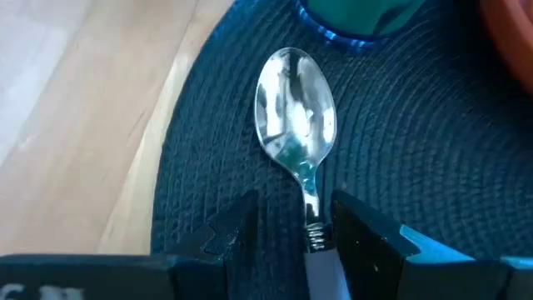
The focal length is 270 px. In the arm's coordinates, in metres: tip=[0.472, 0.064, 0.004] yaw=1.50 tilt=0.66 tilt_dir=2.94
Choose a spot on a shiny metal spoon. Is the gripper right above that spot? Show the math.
Shiny metal spoon: at (295, 105)
Spot straight below the gripper: (293, 200)
Error right in the picture ≈ 0.000 m
Error up in the picture ≈ 0.039 m
Picture right, in the arm's axes = (cos(yaw), sin(yaw)) = (cos(1.50), sin(1.50)) = (0.071, 0.997)
Picture up, in the arm's axes = (-sin(yaw), cos(yaw)) = (-0.997, 0.071)
Move = error right · picture right + error up · picture up = 0.000 · (0.071, 0.997) + 0.039 · (-0.997, 0.071) = (-0.039, 0.003) m
Goal = tip + move = (0.472, 0.064) + (-0.039, 0.003) = (0.433, 0.067) m
Length of the move = √((-0.039)² + 0.003²) = 0.039 m
Lined up (within 0.02 m)? 0.039 ≥ 0.02, so no
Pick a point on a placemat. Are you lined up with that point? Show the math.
Placemat: at (430, 157)
Spot straight below the gripper: (293, 200)
Error right in the picture ≈ 0.064 m
Error up in the picture ≈ 0.020 m
Picture right, in the arm's axes = (cos(yaw), sin(yaw)) = (cos(1.50), sin(1.50)) = (0.071, 0.997)
Picture up, in the arm's axes = (-sin(yaw), cos(yaw)) = (-0.997, 0.071)
Move = error right · picture right + error up · picture up = 0.064 · (0.071, 0.997) + 0.020 · (-0.997, 0.071) = (-0.015, 0.065) m
Goal = tip + move = (0.472, 0.064) + (-0.015, 0.065) = (0.457, 0.129) m
Length of the move = √((-0.015)² + 0.065²) = 0.067 m
Lined up (within 0.02 m)? 0.067 ≥ 0.02, so no
